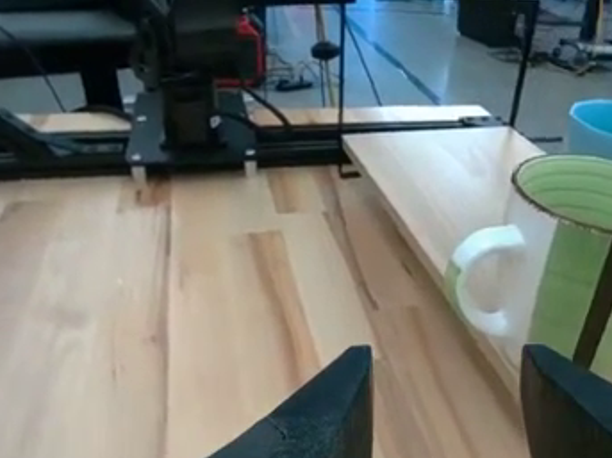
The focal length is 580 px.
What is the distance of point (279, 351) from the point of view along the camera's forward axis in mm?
386

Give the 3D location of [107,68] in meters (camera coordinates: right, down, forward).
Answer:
(-0.274, -0.225, 0.885)

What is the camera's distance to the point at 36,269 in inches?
18.57

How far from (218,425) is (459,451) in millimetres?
138

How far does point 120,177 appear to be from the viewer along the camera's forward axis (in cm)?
61.0

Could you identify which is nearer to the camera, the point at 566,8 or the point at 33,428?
the point at 33,428

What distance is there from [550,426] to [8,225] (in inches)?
20.88

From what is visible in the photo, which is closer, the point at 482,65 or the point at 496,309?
the point at 496,309

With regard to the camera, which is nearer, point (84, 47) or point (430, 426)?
point (430, 426)

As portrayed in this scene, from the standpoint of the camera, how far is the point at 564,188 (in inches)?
11.28

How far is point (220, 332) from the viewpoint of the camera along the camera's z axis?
0.403 meters

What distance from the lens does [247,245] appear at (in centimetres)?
50.1

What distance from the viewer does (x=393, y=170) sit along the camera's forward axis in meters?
0.526

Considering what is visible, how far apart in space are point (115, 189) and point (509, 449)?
436 mm

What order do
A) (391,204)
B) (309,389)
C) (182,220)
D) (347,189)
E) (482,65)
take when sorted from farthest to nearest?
(482,65), (347,189), (182,220), (391,204), (309,389)

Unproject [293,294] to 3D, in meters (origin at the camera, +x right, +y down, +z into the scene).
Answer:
(-0.008, 0.050, 0.440)

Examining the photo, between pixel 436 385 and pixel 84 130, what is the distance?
0.484m

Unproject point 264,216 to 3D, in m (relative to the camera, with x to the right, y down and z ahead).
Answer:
(-0.035, -0.011, 0.544)

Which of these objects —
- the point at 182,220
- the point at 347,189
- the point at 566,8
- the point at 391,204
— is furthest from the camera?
the point at 566,8

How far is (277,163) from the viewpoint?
636 millimetres

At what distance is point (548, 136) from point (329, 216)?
2.611 metres

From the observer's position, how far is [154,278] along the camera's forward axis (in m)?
0.459

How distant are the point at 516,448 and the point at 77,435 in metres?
0.245
